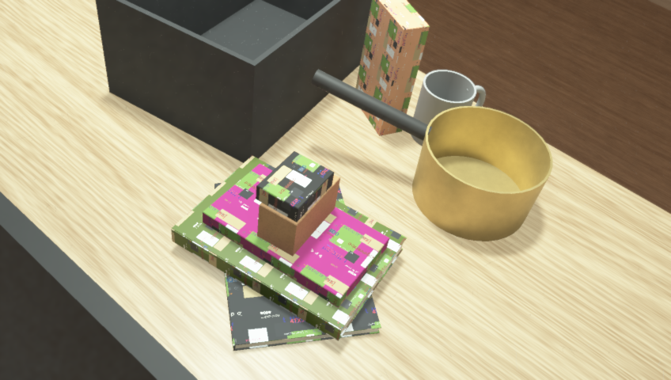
> how far away is the pot at pixel (471,157) from the camera in this shot
[a] 138.3 centimeters [b] 96.8 centimeters [c] 282.0 centimeters [d] 197.5 centimeters
[b] 96.8 centimeters
> I need to know: is the surface at (484,81) nearer the camera than the surface at (119,49) is?
[a] Yes [b] No
[b] No
> Between the surface at (149,233) and the surface at (143,5), what's closest to the camera?
[a] the surface at (143,5) [b] the surface at (149,233)
[b] the surface at (149,233)
